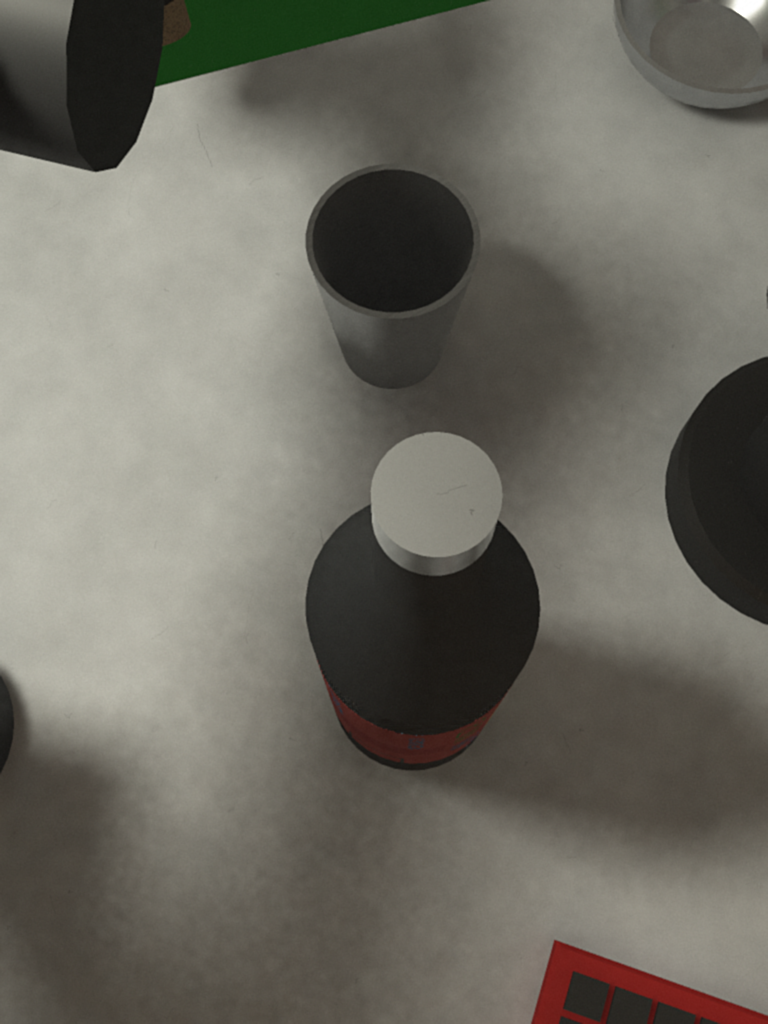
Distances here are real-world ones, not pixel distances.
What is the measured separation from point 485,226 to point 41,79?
0.365 m

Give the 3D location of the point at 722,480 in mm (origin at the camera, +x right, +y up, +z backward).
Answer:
(160, 15, -543)

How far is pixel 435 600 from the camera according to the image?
29.9 centimetres

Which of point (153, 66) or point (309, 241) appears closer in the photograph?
point (153, 66)

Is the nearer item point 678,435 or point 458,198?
point 458,198

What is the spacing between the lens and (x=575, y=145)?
63.8cm

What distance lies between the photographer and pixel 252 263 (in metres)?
0.617

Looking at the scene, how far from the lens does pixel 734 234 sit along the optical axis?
0.621 m

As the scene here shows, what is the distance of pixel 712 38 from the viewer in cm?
65.4

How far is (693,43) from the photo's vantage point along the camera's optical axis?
2.142ft

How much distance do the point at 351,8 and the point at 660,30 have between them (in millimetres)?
1042

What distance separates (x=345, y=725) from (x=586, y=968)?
151mm

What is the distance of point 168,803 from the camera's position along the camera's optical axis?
53.4 centimetres

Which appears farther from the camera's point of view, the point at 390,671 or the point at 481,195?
the point at 481,195

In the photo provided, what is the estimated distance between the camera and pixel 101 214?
0.627 metres

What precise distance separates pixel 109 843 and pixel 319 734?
10.8 centimetres

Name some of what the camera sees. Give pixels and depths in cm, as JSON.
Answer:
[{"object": "bottle", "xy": [422, 605], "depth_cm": 30.4}]

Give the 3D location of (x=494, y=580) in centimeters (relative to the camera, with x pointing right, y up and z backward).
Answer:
(3.2, -2.0, -33.0)
